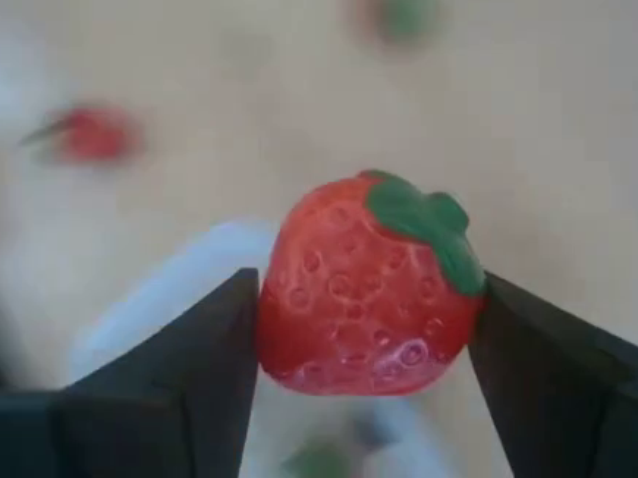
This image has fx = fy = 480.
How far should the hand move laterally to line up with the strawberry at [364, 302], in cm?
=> About 0.5 centimeters to the left, I think.
